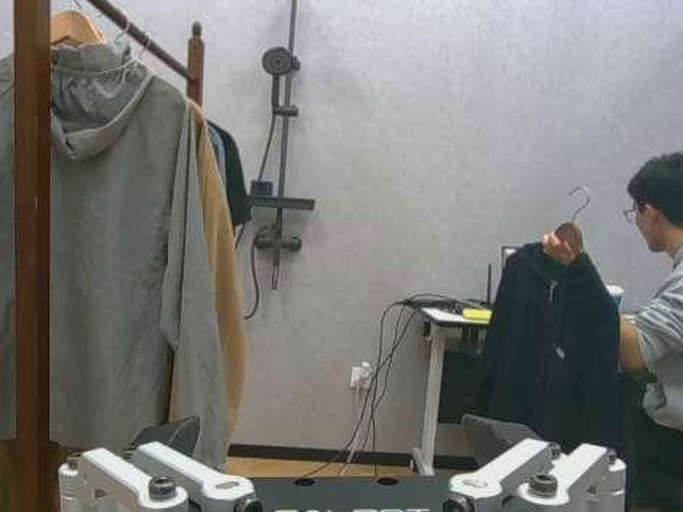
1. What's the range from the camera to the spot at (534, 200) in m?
2.45
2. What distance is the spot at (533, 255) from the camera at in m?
1.50
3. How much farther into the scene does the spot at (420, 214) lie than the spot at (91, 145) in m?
1.55
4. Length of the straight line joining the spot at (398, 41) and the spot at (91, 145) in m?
1.77
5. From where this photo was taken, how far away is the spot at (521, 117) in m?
2.43
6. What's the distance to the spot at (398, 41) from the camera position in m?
2.37
